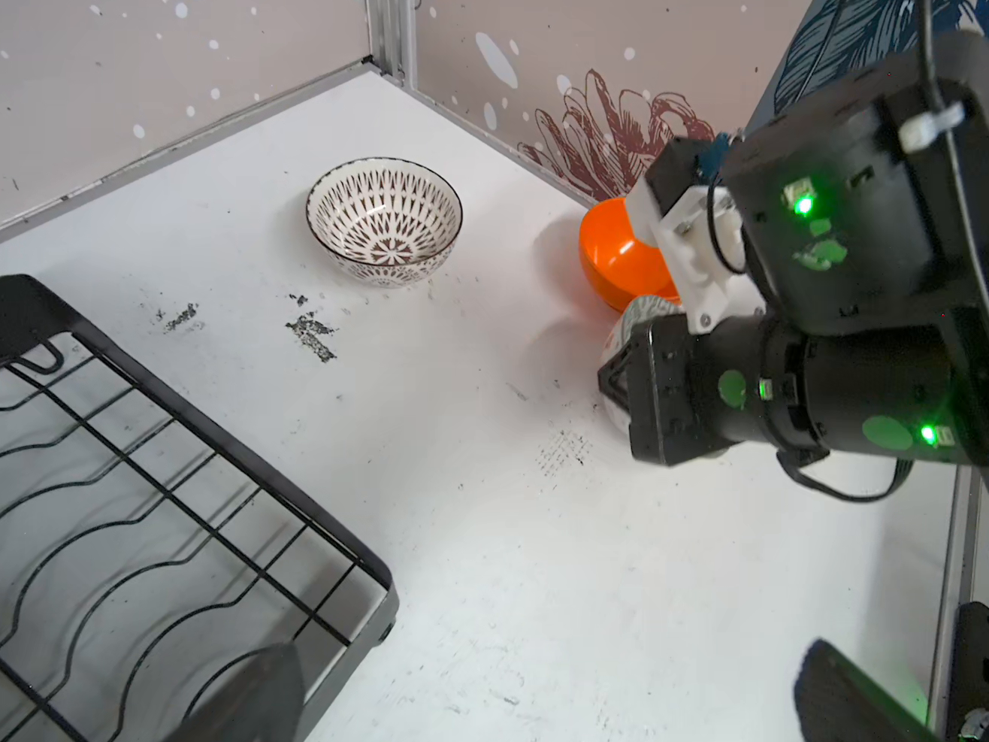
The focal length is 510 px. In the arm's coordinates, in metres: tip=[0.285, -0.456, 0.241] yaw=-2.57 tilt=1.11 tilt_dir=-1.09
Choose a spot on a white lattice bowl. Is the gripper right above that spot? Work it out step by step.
White lattice bowl: pixel (385, 211)
Where the gripper would land: (465, 739)
Offset right in the image ≈ -0.100 m
Offset up in the image ≈ 0.351 m
Image right, in the arm's axes = (cos(yaw), sin(yaw)) = (cos(-2.57), sin(-2.57)) = (-0.841, -0.541)
Image up, in the arm's axes = (-sin(yaw), cos(yaw)) = (0.541, -0.841)
Move = offset right · image right + offset up · image up = -0.100 · (-0.841, -0.541) + 0.351 · (0.541, -0.841) = (0.274, -0.241) m
Goal = tip + move = (0.285, -0.456) + (0.274, -0.241) = (0.559, -0.697) m
Length of the move = √(0.274² + (-0.241)²) = 0.365 m
Lined up (within 0.02 m)? 0.365 ≥ 0.02, so no
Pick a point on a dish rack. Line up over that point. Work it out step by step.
Dish rack: pixel (74, 552)
Where the gripper would land: (465, 739)
Offset right in the image ≈ -0.211 m
Offset up in the image ≈ 0.075 m
Image right, in the arm's axes = (cos(yaw), sin(yaw)) = (cos(-2.57), sin(-2.57)) = (-0.841, -0.541)
Image up, in the arm's axes = (-sin(yaw), cos(yaw)) = (0.541, -0.841)
Move = offset right · image right + offset up · image up = -0.211 · (-0.841, -0.541) + 0.075 · (0.541, -0.841) = (0.218, 0.051) m
Goal = tip + move = (0.285, -0.456) + (0.218, 0.051) = (0.503, -0.405) m
Length of the move = √(0.218² + 0.051²) = 0.224 m
Lined up already (within 0.02 m)? 0.224 ≥ 0.02, so no
